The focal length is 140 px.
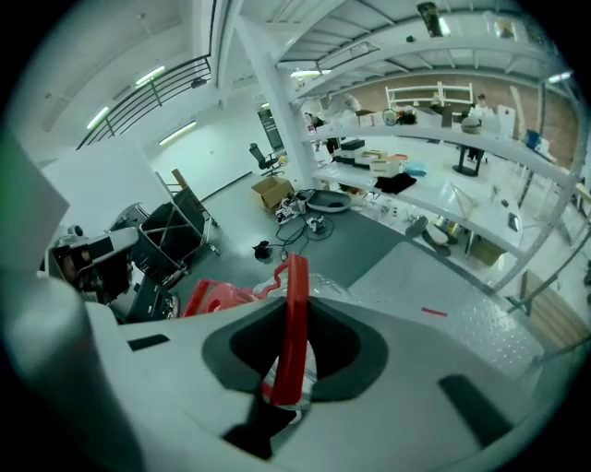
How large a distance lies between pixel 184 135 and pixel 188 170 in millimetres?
1133

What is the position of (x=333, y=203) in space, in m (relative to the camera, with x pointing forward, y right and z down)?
(1.439, 0.374, -0.289)

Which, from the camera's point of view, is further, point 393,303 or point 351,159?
point 351,159

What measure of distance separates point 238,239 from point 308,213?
35.48 inches

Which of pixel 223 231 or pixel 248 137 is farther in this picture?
pixel 248 137

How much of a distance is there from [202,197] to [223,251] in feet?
12.359

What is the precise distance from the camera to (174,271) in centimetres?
138.5

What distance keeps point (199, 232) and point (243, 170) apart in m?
3.893

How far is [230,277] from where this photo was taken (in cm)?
118.3

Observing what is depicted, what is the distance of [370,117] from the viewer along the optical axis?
68.3 centimetres

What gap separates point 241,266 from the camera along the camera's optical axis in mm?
1246

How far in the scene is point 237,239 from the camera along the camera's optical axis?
163.1 cm

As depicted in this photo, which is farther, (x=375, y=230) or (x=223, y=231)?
(x=223, y=231)

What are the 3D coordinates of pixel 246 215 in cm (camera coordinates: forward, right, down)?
(206.7, -81.0, -23.5)

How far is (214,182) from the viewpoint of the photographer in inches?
163.98

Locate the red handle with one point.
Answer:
(294, 331)

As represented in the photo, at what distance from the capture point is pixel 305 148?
56.34 inches

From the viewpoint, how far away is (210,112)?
311.1cm
